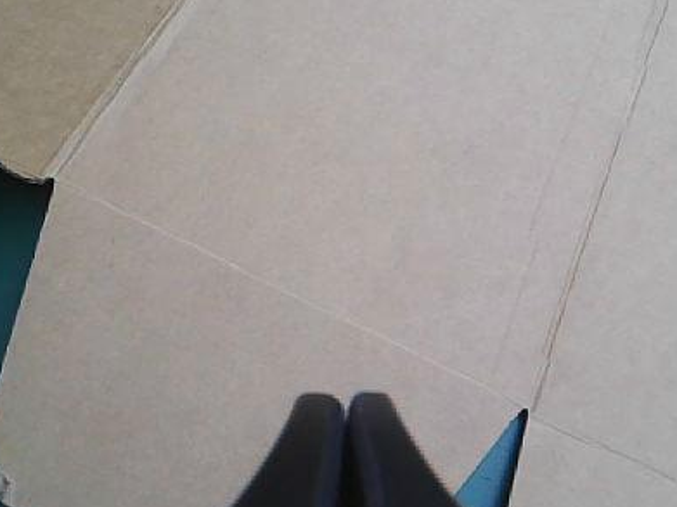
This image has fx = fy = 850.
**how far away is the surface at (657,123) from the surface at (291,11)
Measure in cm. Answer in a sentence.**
It's about 15.9 centimeters.

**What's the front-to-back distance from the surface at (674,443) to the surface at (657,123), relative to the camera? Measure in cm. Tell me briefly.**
5.8 centimeters.

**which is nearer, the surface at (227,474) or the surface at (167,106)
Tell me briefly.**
Looks like the surface at (227,474).

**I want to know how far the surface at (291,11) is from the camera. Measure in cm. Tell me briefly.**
Estimated at 35.5 centimeters.

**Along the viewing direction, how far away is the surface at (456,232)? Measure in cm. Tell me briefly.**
32.2 centimeters.

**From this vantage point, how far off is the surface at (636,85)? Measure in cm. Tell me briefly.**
36.4 centimeters from the camera.

